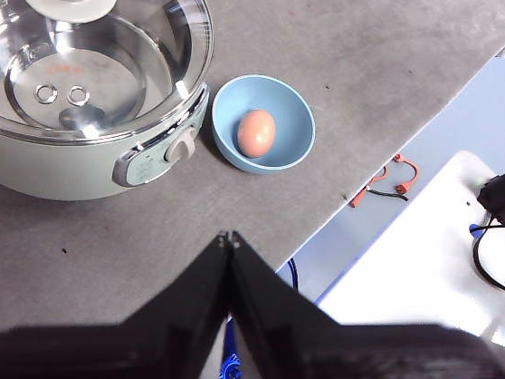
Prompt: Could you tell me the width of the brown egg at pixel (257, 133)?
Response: 4.3 centimeters

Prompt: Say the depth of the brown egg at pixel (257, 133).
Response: 45.7 centimeters

